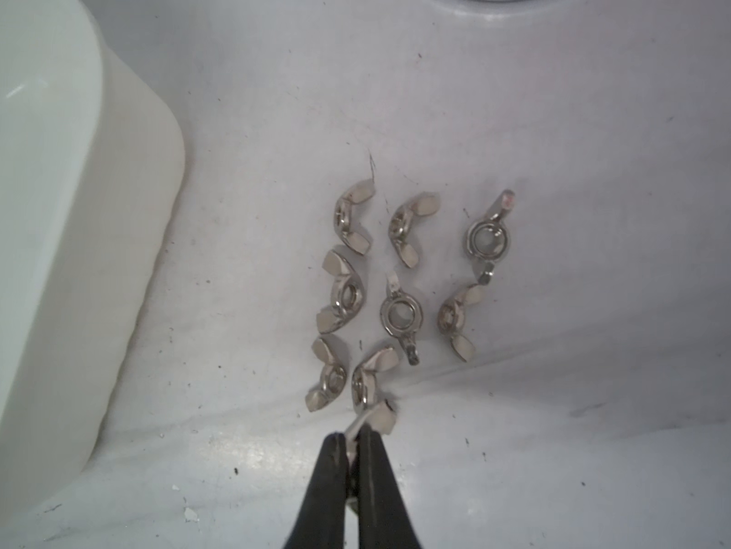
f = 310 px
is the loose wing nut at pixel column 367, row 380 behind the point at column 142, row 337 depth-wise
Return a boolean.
false
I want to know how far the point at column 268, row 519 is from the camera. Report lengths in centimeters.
The point at column 268, row 519 sits about 15.6cm away.
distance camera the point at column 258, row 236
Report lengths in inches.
The point at column 258, row 236 sits about 6.5in away.
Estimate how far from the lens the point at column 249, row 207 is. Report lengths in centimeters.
16.8cm or so.
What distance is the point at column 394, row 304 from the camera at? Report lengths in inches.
Depth: 5.9in.
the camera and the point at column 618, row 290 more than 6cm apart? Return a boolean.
true
